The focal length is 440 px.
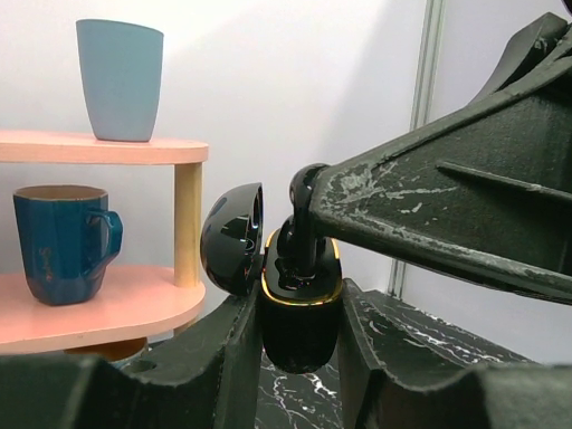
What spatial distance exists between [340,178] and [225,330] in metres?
0.045

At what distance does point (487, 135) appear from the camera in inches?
4.52

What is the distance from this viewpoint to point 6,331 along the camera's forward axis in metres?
0.386

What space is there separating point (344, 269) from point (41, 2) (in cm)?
74.3

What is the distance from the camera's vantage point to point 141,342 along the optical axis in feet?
1.538

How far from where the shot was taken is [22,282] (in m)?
0.492

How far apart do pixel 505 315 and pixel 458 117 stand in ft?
2.930

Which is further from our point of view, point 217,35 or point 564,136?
point 217,35

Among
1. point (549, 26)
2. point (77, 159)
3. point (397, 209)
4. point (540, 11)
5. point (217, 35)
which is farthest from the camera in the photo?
point (540, 11)

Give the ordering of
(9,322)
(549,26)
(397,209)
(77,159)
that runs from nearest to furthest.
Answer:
(397,209)
(549,26)
(77,159)
(9,322)

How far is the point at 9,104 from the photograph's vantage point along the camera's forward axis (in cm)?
57.6

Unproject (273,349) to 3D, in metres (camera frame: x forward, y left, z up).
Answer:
(0.123, 0.004, -0.038)

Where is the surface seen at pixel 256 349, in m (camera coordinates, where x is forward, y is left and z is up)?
(0.100, 0.007, -0.031)

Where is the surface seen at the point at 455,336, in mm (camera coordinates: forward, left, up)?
(847, -340, -246)

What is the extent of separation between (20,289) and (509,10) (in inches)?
36.90

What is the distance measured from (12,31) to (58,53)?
2.07 inches

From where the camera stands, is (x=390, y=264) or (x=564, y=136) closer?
(x=564, y=136)

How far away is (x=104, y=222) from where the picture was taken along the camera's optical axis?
41.4 cm

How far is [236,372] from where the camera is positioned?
0.073m

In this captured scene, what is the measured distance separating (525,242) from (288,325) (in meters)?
0.068

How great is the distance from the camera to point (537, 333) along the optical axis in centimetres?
81.6

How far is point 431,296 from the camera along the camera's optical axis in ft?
3.365

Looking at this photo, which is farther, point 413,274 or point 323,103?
point 413,274
